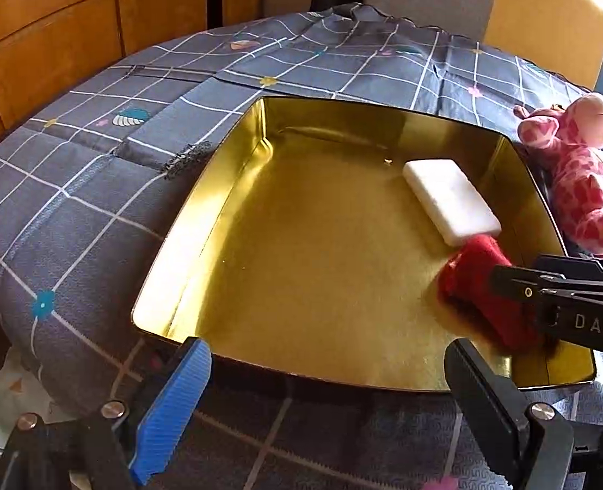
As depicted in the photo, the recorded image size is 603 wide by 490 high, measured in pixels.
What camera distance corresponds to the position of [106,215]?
0.902 ft

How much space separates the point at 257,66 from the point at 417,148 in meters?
0.32

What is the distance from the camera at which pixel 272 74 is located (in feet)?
1.56

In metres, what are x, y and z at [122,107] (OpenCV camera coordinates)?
(-0.276, -0.207, 0.426)

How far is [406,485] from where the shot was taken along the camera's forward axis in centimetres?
14.5

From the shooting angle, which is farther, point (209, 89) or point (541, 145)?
point (209, 89)

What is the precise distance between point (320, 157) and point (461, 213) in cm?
15.2

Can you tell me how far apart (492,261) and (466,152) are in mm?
172

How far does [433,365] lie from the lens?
0.20 metres

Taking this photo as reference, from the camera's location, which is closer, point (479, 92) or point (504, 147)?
point (504, 147)

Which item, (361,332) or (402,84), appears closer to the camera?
(361,332)

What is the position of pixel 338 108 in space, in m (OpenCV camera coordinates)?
(0.037, -0.143, 0.327)

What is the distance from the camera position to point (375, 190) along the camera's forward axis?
30.1 cm

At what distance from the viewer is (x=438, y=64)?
0.57 m

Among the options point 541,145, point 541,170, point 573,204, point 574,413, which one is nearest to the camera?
point 574,413

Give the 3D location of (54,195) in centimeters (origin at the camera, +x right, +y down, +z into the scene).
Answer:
(-27.5, -5.5, 29.4)

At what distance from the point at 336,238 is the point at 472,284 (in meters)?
0.11

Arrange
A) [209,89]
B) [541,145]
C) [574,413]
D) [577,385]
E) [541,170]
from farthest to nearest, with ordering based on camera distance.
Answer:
[209,89] > [541,170] > [541,145] > [574,413] > [577,385]

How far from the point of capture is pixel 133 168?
32.2 centimetres

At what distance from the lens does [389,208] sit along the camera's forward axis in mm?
287

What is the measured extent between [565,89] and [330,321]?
844 millimetres

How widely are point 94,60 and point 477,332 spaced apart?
0.92 metres

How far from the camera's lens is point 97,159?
335 mm
